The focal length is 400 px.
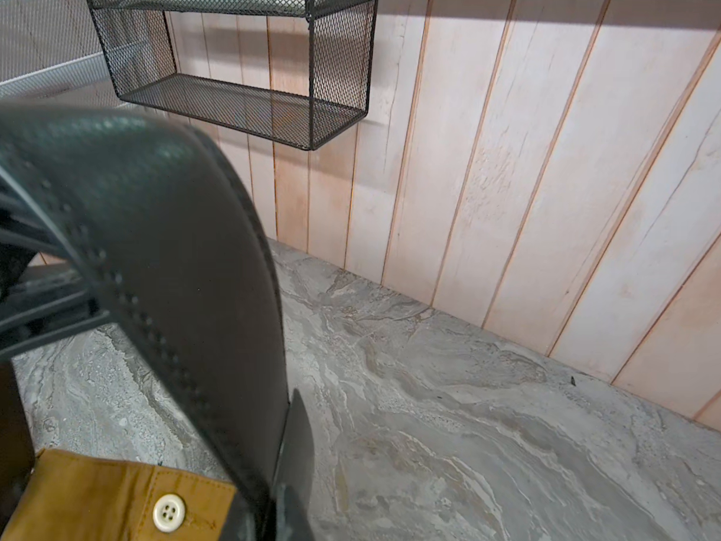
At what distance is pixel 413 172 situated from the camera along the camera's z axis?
1.724 feet

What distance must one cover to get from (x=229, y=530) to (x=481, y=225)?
1.599 feet

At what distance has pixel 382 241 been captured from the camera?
1.960 feet

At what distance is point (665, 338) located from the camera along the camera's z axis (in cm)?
48.5

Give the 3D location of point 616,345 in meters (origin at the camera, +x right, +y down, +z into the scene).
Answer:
(0.271, 0.079, 0.511)

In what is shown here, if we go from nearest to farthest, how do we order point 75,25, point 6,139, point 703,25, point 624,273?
1. point 6,139
2. point 703,25
3. point 624,273
4. point 75,25

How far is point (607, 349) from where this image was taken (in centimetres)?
52.0

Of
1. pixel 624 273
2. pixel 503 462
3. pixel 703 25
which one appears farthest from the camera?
pixel 624 273

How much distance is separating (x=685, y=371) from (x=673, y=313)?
65 millimetres

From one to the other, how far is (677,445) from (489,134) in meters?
0.348

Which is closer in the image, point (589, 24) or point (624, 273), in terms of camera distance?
point (589, 24)

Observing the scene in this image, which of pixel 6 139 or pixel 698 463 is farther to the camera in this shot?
pixel 698 463

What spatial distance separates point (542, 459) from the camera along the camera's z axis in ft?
1.473

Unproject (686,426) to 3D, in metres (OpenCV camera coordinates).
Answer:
(0.325, 0.153, 0.495)

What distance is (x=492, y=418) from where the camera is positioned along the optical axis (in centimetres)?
47.8

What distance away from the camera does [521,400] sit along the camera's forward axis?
49.8cm

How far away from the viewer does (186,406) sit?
64 mm

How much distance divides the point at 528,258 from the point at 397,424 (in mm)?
235

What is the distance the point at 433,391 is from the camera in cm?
49.5

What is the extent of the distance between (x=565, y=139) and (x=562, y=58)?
6.8cm

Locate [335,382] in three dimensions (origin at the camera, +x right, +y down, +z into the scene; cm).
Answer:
(-3.6, 13.0, 49.3)

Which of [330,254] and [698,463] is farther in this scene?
[330,254]

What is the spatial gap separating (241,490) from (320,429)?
0.389m
